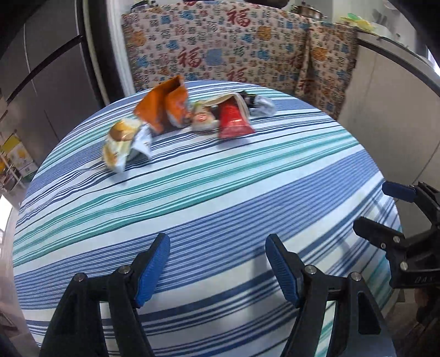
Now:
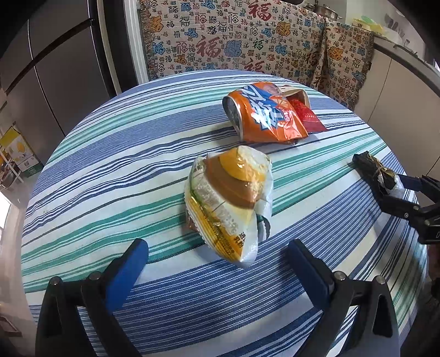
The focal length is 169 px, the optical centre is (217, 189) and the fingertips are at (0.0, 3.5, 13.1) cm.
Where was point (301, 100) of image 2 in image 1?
[233, 103]
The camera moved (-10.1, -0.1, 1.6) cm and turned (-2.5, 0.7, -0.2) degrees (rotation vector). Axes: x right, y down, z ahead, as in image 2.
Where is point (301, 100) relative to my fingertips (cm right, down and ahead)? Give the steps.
Match in image 1: (233, 103)
Lens distortion: too large to triangulate
Depth ≈ 19.9 cm
Right of the camera ≈ 12.4 cm
Down from the camera ≈ -13.1 cm
Offset = (right, down, depth) - fingertips = (12.4, -13.1, 19.9) - (0.0, 3.5, 13.1) = (12.4, -16.6, 6.8) cm
Between the fingers? no
